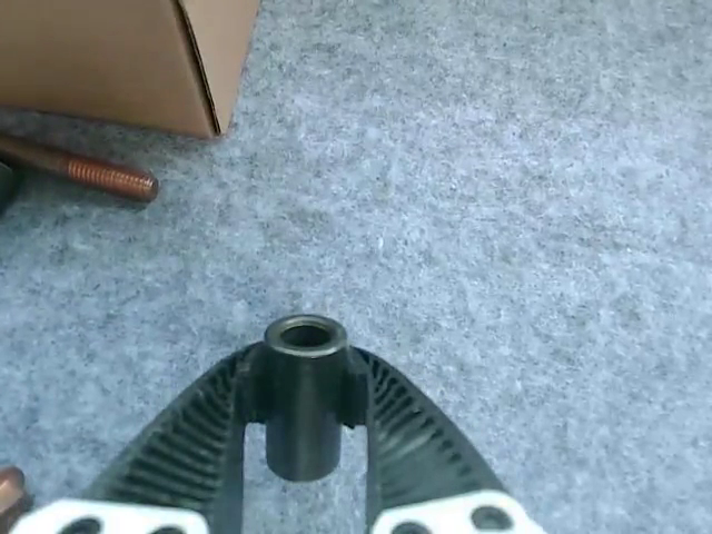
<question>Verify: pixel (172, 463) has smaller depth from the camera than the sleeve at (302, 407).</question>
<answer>Yes</answer>
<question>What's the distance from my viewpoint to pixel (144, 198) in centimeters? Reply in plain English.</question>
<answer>Estimated at 15.9 centimeters.</answer>
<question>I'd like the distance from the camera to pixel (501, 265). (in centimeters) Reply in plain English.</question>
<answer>The depth is 16.3 centimeters.</answer>
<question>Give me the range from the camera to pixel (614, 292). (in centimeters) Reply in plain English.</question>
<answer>It's roughly 16.4 centimeters from the lens.</answer>
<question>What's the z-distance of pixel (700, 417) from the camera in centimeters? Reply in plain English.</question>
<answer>Roughly 15.2 centimeters from the viewpoint.</answer>
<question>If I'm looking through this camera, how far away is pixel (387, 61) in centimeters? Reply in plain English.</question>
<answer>It's roughly 18.6 centimeters from the lens.</answer>
